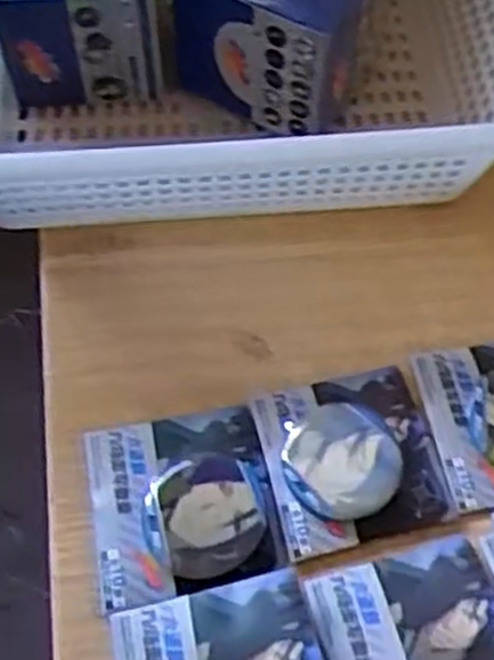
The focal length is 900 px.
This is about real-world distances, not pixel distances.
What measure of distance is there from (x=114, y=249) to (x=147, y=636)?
0.210m

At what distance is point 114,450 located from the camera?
0.452 meters

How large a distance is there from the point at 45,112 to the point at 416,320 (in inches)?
10.51

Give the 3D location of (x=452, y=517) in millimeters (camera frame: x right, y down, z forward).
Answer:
(98, 89, 436)

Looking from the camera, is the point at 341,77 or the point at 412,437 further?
the point at 341,77

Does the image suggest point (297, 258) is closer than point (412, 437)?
No

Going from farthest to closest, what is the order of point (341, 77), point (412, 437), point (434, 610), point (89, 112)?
point (89, 112), point (341, 77), point (412, 437), point (434, 610)

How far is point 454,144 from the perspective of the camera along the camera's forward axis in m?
0.429

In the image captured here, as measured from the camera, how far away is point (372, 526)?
1.412 feet

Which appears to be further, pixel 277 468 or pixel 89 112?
pixel 89 112

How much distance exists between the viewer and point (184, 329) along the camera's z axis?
0.491 m

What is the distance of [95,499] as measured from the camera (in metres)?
0.441

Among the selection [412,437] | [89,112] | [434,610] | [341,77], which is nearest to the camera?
[434,610]

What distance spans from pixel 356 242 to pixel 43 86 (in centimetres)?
21.4

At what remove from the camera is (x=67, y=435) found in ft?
1.521

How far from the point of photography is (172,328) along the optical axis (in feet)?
1.614

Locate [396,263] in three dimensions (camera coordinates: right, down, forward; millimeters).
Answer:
(85, -38, 508)

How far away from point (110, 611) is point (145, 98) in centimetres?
30.5

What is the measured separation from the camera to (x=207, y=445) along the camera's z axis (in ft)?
1.463

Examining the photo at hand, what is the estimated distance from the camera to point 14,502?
118.7cm

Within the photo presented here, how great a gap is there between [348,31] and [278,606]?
0.940ft

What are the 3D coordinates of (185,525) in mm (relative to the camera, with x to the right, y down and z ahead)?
(-28, 88, 424)

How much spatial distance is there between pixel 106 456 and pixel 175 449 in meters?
0.033
